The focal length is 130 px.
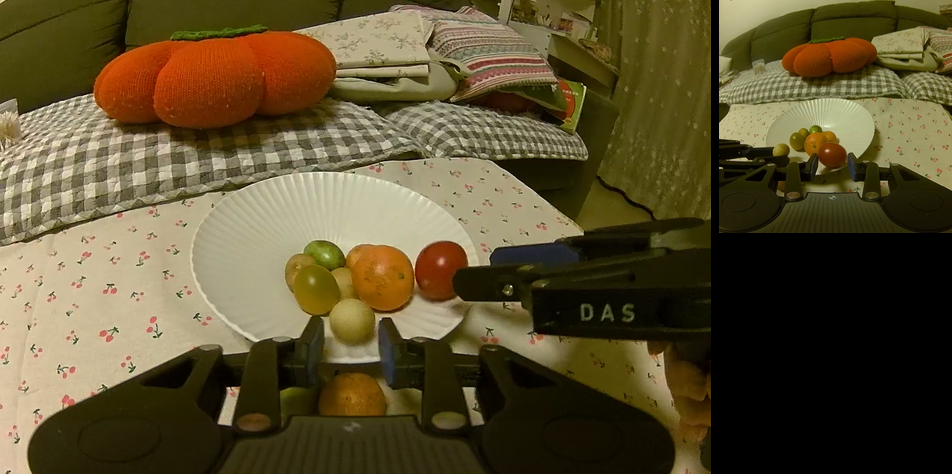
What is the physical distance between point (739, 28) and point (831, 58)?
147.4 centimetres

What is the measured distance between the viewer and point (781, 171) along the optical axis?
8.2 centimetres

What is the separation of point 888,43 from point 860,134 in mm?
516

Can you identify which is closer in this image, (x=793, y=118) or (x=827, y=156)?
(x=827, y=156)

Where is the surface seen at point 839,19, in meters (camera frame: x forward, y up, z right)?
(0.723, 0.651, 0.032)

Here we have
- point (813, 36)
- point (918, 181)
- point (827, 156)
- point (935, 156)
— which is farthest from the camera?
point (813, 36)

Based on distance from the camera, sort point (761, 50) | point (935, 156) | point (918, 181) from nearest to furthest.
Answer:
point (918, 181) < point (935, 156) < point (761, 50)

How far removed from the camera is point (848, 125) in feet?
0.904

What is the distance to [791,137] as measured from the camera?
231 millimetres

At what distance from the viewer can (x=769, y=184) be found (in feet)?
0.199

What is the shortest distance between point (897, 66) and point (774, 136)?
49.9 cm

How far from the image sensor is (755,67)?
1.947 ft

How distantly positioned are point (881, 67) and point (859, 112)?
33.1cm

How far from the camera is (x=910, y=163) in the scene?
0.198 meters

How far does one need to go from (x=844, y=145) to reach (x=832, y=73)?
0.927 feet

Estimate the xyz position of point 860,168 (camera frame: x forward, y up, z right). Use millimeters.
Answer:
(96, -40, 20)

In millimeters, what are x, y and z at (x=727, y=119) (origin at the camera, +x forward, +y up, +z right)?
(402, -5, -424)

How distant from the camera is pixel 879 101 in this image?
339 millimetres

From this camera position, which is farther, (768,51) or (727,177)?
(768,51)

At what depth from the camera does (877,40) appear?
0.607 meters

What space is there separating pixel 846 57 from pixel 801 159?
0.999ft

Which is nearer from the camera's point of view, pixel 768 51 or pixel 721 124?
pixel 721 124

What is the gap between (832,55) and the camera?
14.60 inches
